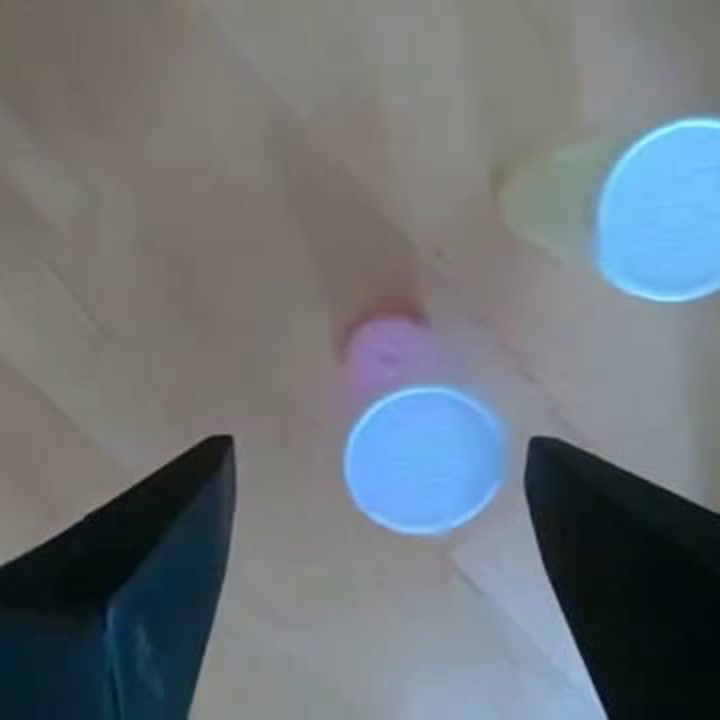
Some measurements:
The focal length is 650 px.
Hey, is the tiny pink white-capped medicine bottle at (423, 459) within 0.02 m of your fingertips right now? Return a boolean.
True
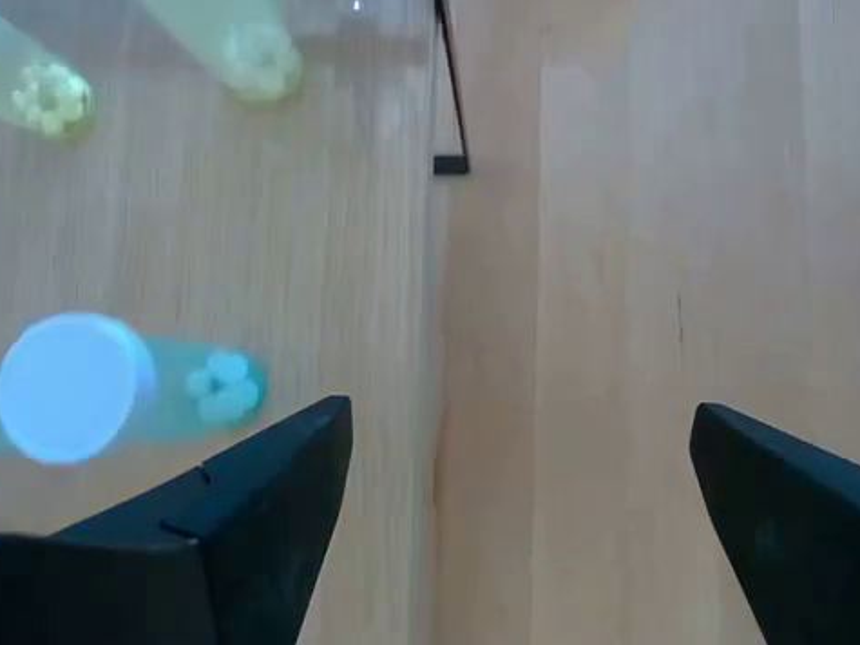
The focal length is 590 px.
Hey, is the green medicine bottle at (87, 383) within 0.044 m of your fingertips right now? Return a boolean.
False
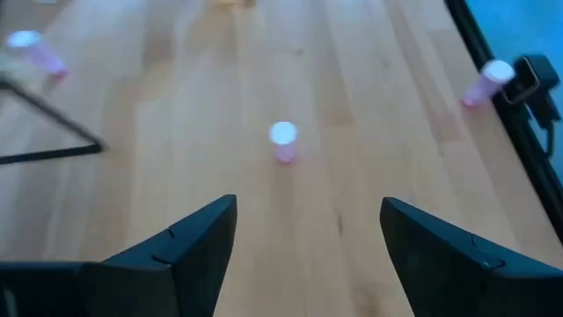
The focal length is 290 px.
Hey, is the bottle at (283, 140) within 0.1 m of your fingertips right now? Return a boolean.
False
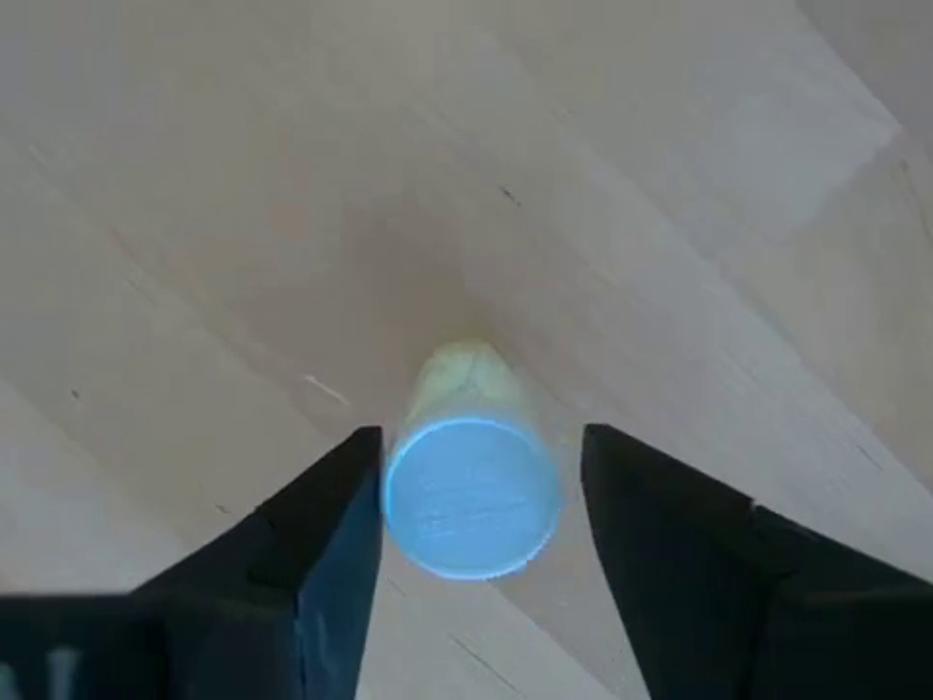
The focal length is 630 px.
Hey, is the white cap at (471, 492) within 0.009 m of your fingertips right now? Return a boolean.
False
